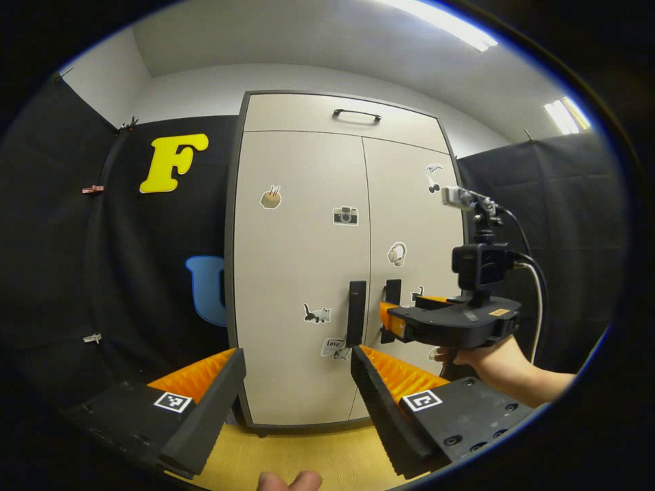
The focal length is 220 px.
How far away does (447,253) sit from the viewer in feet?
1.481

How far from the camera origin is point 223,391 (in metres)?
0.086

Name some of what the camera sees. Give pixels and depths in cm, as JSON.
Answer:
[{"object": "horizontal black handle", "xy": [357, 113], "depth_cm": 43.8}, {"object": "pale double-door shoe cabinet", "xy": [299, 225], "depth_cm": 39.0}]

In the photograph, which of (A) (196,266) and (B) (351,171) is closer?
(B) (351,171)

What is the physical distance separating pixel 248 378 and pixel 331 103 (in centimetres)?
74.4

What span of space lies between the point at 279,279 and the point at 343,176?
0.257 m

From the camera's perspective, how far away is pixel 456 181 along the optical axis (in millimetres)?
476

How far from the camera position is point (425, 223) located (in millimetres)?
443

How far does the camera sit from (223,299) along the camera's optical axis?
0.707 m

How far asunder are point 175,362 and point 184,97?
149.5cm

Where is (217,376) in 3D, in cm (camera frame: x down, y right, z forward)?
(8.7, -6.1, 9.3)

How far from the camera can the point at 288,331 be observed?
14.94 inches

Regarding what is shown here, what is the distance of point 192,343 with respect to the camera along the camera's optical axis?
2.183 ft

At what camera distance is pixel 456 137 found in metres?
1.189

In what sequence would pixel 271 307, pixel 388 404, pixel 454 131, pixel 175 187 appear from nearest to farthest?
pixel 388 404 < pixel 271 307 < pixel 175 187 < pixel 454 131

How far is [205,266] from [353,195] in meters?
0.598

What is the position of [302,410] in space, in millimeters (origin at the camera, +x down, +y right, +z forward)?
(452, -40, 383)

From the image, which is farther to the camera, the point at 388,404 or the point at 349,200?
the point at 349,200
